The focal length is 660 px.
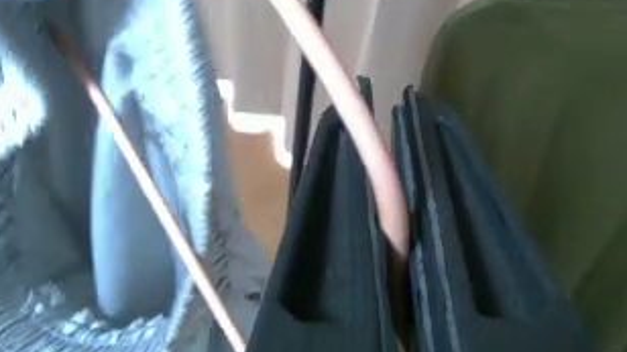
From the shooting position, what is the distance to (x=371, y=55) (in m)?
1.004

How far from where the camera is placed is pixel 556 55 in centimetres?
45.8

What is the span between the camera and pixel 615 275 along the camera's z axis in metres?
0.617

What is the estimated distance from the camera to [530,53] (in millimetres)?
461

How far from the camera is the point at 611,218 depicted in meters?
0.558

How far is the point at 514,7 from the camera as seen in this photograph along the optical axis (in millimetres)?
443

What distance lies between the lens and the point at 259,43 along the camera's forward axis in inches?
48.76
